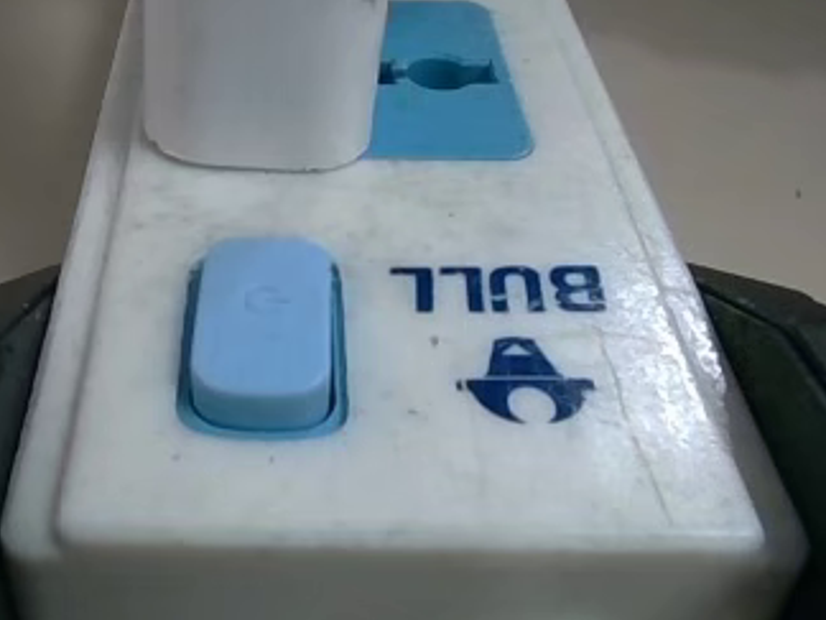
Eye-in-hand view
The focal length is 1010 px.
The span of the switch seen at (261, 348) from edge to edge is 0.5 inches.
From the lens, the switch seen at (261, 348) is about 3.0 inches away.
